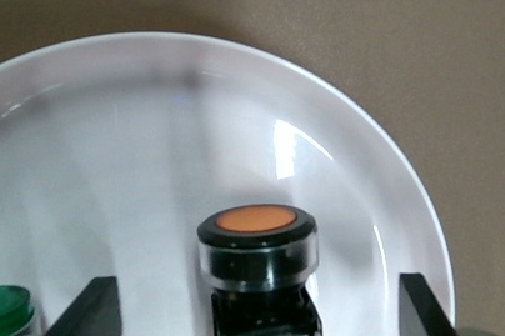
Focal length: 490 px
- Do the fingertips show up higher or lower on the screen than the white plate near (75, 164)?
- lower
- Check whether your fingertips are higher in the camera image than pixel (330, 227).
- no
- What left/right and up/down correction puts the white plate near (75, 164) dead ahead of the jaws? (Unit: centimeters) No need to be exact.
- 5 centimeters to the left, 5 centimeters up
